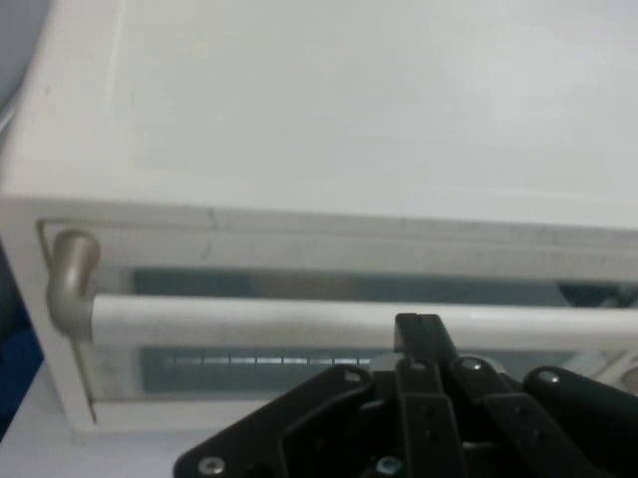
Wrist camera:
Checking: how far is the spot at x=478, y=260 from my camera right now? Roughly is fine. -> It's about 33 cm away.
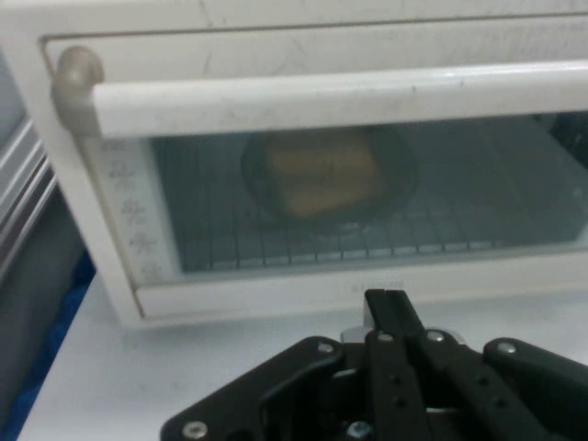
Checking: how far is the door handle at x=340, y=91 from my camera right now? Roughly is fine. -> It's about 25 cm away.
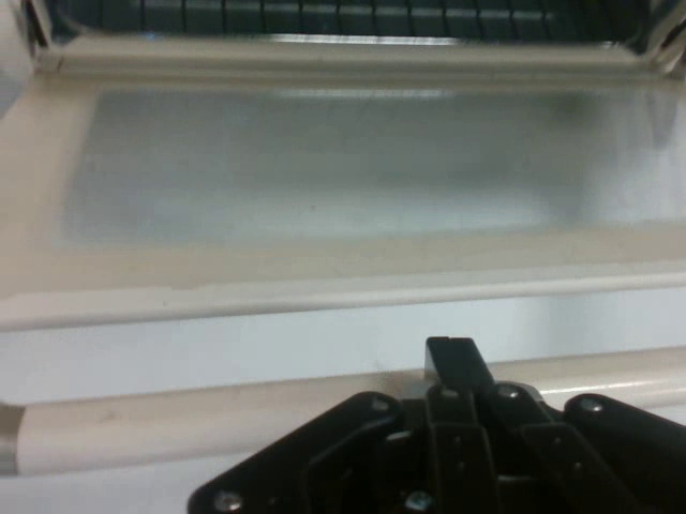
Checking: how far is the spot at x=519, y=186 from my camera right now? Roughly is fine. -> It's about 45 cm away.
